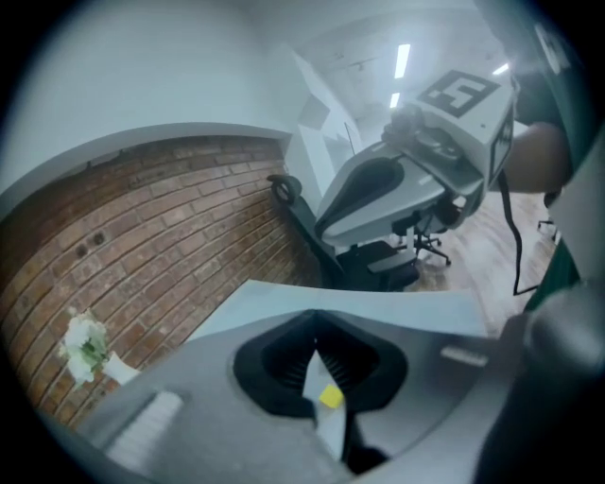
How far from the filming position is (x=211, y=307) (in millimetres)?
477

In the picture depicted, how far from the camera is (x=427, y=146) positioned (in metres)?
0.075

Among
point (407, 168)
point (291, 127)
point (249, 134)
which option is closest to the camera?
point (407, 168)

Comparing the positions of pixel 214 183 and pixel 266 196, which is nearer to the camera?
pixel 214 183

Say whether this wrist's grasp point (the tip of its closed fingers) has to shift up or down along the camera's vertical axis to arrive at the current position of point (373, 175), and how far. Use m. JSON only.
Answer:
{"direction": "up", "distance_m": 0.116}

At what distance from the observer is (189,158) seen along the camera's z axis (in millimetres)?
434

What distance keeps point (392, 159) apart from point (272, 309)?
46.8 centimetres

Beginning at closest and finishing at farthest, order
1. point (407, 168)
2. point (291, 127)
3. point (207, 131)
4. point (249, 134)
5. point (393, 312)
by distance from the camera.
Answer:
point (407, 168)
point (393, 312)
point (207, 131)
point (249, 134)
point (291, 127)

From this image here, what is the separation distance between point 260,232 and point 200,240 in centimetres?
31.4

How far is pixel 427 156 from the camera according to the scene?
0.260 ft

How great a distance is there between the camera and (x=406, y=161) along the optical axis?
96mm

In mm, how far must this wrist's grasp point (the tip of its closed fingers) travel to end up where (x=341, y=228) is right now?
65

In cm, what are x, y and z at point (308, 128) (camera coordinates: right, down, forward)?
(0.0, -84.3, 91.1)

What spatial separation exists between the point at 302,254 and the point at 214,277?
2.158 ft

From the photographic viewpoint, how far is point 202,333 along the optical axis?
0.387m

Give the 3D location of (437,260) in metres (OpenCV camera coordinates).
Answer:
(1.334, 0.209, 1.185)

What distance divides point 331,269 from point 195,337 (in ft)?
2.158

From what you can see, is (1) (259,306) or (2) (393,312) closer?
(2) (393,312)

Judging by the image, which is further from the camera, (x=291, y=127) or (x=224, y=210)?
(x=291, y=127)

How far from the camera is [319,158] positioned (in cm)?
99.8

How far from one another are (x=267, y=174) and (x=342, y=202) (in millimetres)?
836

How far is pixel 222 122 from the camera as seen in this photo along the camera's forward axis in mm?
423

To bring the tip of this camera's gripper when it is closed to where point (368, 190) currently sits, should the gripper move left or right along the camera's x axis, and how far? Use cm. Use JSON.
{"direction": "right", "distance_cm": 5.0}

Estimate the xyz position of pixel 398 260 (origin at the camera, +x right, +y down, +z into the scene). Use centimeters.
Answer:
(41.0, 9.2, 58.9)

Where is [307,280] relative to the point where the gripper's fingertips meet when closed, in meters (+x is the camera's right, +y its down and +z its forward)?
(-0.015, 0.259, 0.983)

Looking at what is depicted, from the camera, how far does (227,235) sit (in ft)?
1.910

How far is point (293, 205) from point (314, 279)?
2.462 feet
